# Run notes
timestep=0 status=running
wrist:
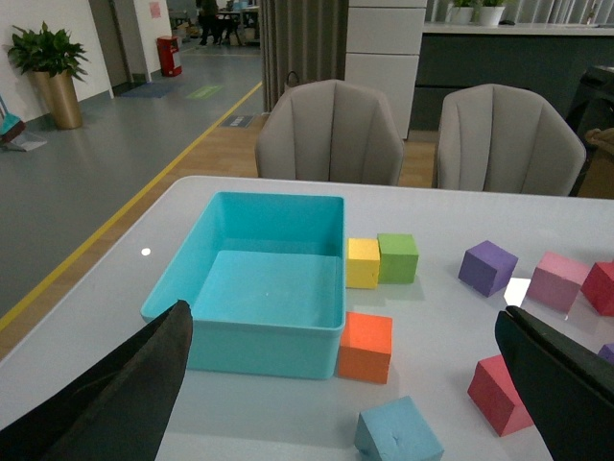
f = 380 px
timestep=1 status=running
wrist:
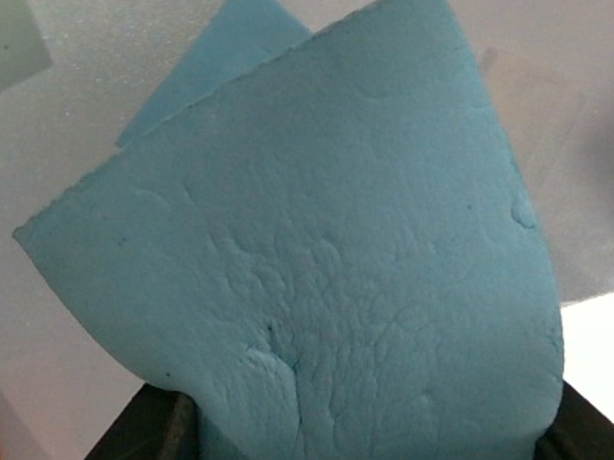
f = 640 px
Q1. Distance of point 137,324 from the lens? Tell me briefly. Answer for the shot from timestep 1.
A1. That's 0.080 m.

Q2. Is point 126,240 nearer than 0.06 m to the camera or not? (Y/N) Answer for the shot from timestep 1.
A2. N

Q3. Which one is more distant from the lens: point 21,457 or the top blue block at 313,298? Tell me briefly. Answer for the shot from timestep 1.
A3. The more distant is point 21,457.

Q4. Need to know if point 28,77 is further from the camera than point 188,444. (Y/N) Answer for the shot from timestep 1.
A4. Y

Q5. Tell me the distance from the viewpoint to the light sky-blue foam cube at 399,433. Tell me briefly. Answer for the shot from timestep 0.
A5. 0.362 m.

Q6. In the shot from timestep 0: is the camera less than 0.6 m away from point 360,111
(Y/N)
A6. N

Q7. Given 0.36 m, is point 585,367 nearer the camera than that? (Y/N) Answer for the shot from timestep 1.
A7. Y

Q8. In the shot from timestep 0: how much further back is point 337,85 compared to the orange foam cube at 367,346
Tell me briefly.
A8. by 0.607 m

